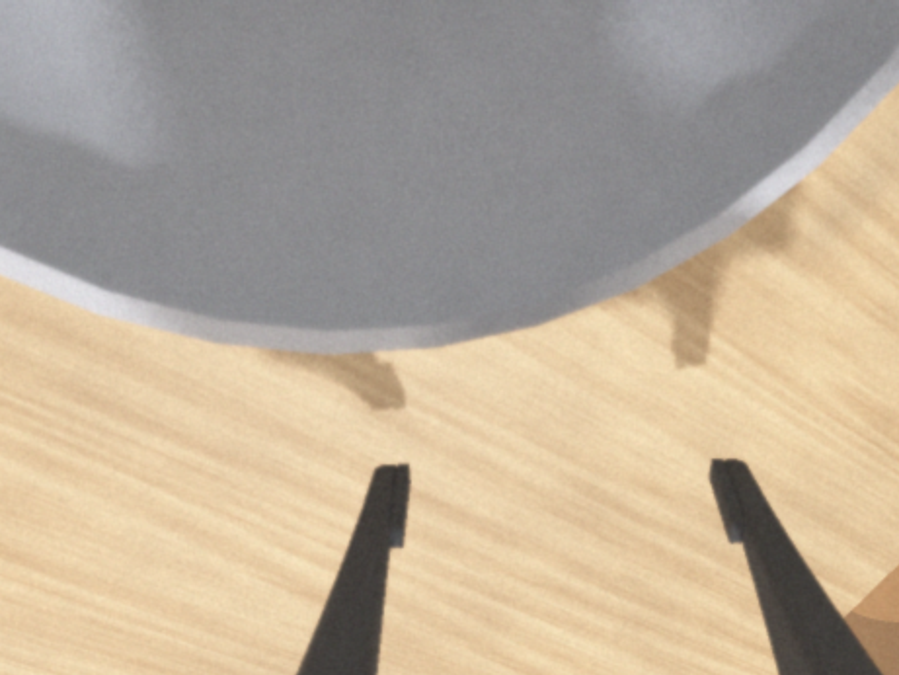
Input: If the gripper were to line up with pixel [751, 436], would it shift left or right?
a: left
b: right
Output: b
Input: If the gripper were to line up with pixel [311, 416], would it shift left or right?
a: right
b: left
Output: b
Input: What is the remaining forward travel for the fingers to reach pixel [311, 416]?
Output: 1.2 centimeters.
Input: Tell me if the tool tip is pointed at pixel [545, 102] with no more than 3.2 centimeters of miss.
a: No
b: Yes
Output: a
Input: I need the approach-axis distance from the fingertips to pixel [751, 436].
a: 4.6 centimeters
b: 19.0 centimeters
c: 2.2 centimeters
d: 9.3 centimeters
Output: c
Input: What distance along the pointing axis separates the jaws from pixel [545, 102]?
Output: 0.8 centimeters.
